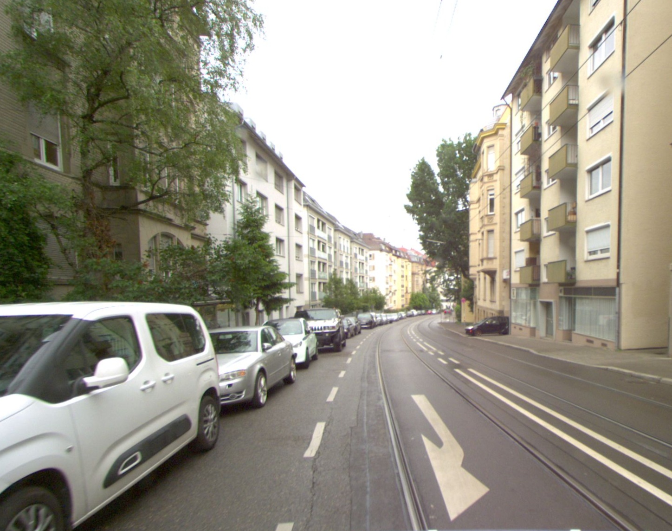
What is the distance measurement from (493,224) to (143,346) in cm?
3240

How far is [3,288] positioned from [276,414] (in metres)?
8.78

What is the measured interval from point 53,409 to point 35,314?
9.77 meters

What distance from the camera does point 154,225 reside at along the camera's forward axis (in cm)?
1819

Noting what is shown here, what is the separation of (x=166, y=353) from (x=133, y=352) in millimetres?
670

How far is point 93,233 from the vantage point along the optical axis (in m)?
13.4

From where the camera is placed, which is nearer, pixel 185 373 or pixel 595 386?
pixel 185 373

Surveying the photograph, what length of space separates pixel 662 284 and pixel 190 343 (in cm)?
1597

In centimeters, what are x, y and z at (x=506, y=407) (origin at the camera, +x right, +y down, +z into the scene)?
(296, 245, 666)

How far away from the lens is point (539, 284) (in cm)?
2239

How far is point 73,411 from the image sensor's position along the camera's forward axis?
10.7ft

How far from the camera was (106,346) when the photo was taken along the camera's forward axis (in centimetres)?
405

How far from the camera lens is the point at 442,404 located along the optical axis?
7222 millimetres

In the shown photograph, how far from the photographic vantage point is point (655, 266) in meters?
13.6

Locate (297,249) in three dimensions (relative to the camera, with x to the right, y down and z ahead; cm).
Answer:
(-307, -135, 4270)

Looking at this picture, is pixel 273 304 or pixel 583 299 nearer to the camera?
pixel 583 299

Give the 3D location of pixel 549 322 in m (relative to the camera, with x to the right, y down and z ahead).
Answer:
(12.15, 3.10, 21.81)

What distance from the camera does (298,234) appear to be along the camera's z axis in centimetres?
4348

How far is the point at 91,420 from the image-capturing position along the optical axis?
343 cm

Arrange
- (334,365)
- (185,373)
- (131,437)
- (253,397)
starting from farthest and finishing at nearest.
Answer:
1. (334,365)
2. (253,397)
3. (185,373)
4. (131,437)

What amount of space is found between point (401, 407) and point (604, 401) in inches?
151

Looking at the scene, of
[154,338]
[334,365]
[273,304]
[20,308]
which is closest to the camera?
[154,338]

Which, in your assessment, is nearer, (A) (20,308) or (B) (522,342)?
(A) (20,308)
